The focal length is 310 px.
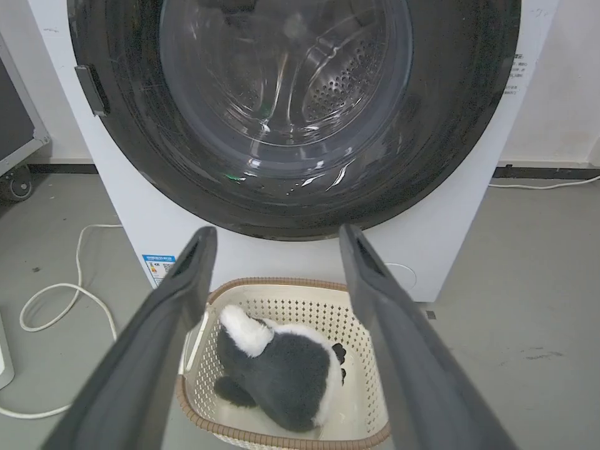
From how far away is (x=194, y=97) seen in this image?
1.349 feet

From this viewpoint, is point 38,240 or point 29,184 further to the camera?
point 29,184

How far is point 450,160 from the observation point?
380 millimetres

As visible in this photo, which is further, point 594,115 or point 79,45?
point 594,115

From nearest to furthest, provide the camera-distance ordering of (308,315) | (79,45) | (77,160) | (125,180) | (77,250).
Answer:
(79,45) → (125,180) → (308,315) → (77,250) → (77,160)

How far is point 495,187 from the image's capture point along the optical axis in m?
1.000

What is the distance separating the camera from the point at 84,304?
0.671m

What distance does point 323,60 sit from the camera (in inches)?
15.58

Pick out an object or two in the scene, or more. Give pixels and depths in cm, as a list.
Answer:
- small dark block (92, 90): 35.0 cm

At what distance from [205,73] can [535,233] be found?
911 millimetres

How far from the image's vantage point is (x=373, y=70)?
0.388m

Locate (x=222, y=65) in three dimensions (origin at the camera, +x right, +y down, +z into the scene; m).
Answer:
(-0.105, -0.215, 0.396)

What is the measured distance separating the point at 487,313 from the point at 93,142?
801 mm

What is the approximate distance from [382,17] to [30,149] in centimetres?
122.6

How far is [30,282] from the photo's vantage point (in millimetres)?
725

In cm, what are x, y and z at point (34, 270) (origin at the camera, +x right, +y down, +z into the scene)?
(-70.4, 12.3, 75.4)

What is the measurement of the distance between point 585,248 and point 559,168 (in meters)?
0.339

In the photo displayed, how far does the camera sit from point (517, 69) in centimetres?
35.0
